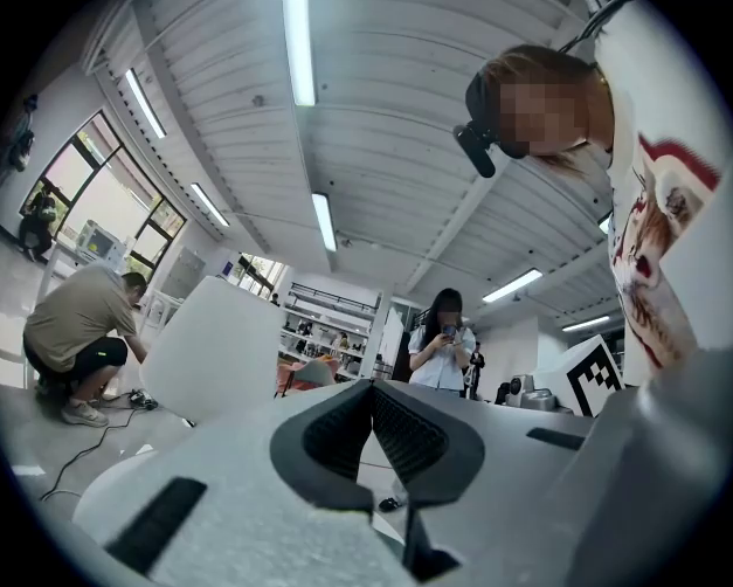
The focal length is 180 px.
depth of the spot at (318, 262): 174.3 in
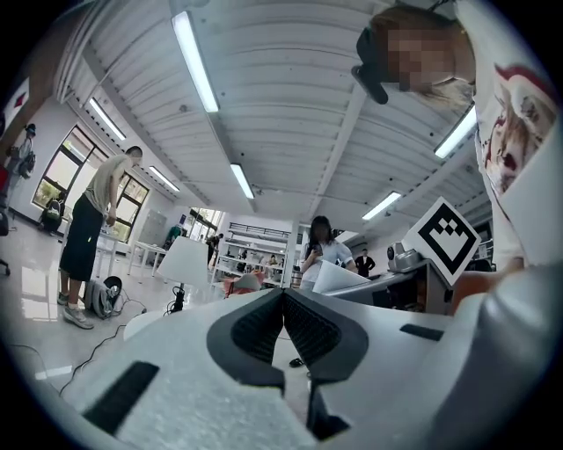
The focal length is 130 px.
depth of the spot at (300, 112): 58.7 in
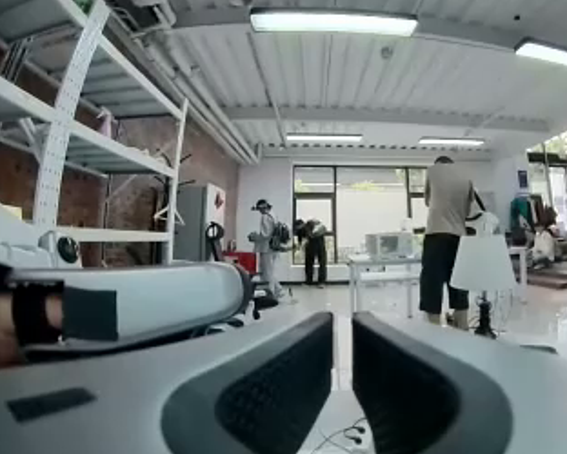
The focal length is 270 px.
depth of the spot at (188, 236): 107.7 in
